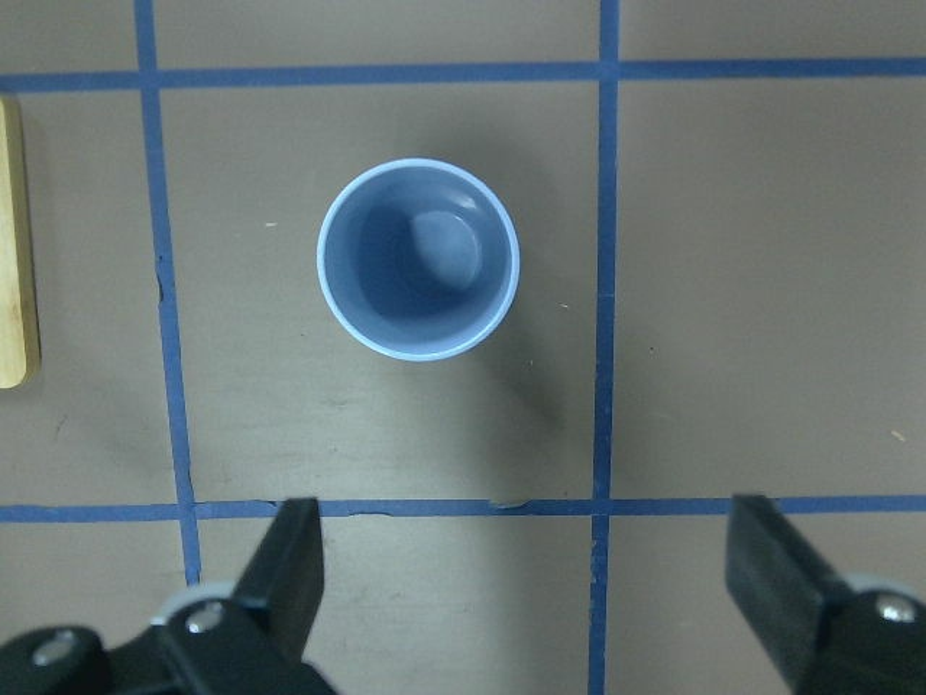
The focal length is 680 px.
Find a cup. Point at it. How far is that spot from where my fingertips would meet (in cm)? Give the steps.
Where the fingertips would meet: pixel (523, 509), depth ≈ 15.9 cm
Cup: pixel (420, 259), depth ≈ 36.3 cm
Forward = object depth - fingertip depth = 36.3 - 15.9 = 20.4 cm
Right of the fingertips ≈ -4.1 cm
Down from the fingertips ≈ -8.4 cm
Total distance = √(forward² + right² + down²) = √(20.4² + (-4.1)² + (-8.4)²) = 22.4 cm
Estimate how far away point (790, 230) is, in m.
0.358
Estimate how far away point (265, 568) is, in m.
0.114
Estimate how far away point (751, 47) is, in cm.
34.3
